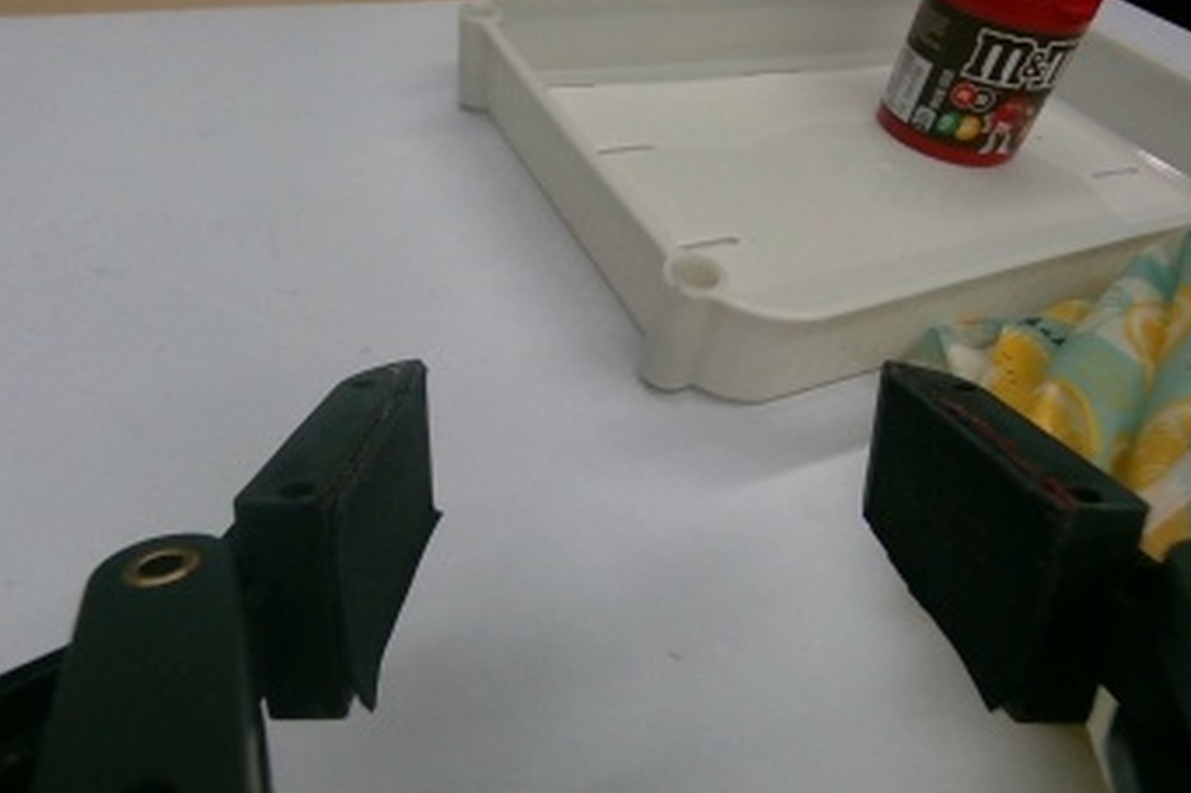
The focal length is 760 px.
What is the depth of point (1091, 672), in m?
0.071
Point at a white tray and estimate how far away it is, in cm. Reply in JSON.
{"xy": [787, 242], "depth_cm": 26.9}
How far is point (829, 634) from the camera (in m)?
0.168
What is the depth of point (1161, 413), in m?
0.158
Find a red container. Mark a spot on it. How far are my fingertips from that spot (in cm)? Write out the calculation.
Where the fingertips would meet: at (649, 417), depth ≈ 11.2 cm
Red container: at (1007, 5), depth ≈ 28.4 cm
Ahead = object depth - fingertip depth = 28.4 - 11.2 = 17.2 cm
Right of the fingertips ≈ 15.3 cm
Down from the fingertips ≈ -14.6 cm
Straight-line distance = √(ahead² + right² + down²) = √(17.2² + 15.3² + (-14.6)²) = 27.3 cm
